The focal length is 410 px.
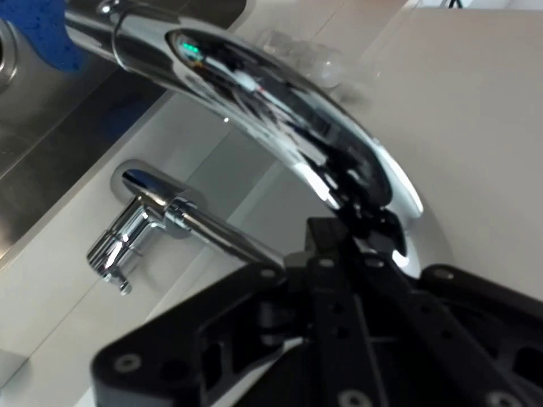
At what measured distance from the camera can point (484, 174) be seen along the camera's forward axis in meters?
0.410

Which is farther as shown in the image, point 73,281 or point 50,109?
point 50,109

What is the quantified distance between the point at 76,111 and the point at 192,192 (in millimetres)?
263

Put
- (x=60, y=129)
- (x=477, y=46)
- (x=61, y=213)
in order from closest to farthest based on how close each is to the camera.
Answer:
(x=61, y=213) < (x=477, y=46) < (x=60, y=129)

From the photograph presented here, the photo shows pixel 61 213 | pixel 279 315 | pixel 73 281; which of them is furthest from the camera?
pixel 73 281

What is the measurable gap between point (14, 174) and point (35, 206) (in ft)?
0.172

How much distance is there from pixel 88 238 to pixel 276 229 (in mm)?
220

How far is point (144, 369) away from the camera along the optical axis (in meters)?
0.083

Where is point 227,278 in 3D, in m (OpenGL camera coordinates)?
(-0.013, -0.022, -0.119)

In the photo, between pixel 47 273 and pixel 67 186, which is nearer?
pixel 47 273

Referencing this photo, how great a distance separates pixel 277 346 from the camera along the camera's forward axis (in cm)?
12.7

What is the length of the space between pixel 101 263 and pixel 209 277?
0.183 meters

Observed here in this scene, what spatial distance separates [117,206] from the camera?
0.469 metres

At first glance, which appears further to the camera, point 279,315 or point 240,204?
point 240,204

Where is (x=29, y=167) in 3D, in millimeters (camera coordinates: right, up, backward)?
(-326, 48, -542)

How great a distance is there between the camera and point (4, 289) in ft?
1.328

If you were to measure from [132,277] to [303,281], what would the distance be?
1.398ft

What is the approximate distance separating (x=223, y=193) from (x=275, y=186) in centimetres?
7.0

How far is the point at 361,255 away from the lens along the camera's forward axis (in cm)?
13.7

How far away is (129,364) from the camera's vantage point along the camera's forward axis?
0.084m

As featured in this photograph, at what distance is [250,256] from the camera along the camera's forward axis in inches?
13.73

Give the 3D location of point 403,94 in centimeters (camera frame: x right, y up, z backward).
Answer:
(16.0, 13.4, -51.8)

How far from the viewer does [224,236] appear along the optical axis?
0.372 metres
